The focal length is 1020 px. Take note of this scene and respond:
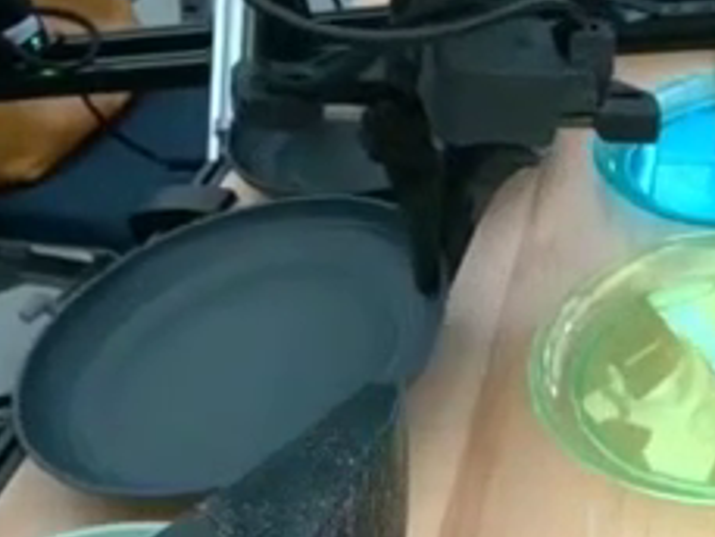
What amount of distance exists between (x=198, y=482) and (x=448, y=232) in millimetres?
147

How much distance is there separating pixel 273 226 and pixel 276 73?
0.132m

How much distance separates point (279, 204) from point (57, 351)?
5.18 inches

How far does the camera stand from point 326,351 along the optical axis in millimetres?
463

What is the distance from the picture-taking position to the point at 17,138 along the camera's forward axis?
1.281m

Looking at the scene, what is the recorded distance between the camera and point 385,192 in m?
0.555

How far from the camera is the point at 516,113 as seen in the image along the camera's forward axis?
383mm

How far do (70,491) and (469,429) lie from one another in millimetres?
166

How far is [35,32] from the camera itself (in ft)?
2.645

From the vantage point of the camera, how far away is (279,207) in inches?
21.42

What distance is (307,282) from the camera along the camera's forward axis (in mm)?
506

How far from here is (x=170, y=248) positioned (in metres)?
0.537

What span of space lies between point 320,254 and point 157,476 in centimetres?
14.2

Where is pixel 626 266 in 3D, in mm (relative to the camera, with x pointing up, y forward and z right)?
(1, 460, 126)

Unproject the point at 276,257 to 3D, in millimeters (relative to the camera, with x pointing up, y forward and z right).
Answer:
(6, 522, -39)

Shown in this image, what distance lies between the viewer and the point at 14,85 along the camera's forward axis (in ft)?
2.642

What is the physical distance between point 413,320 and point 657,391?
4.52 inches

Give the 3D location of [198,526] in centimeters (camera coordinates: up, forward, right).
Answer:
(-1.8, 7.3, -1.1)
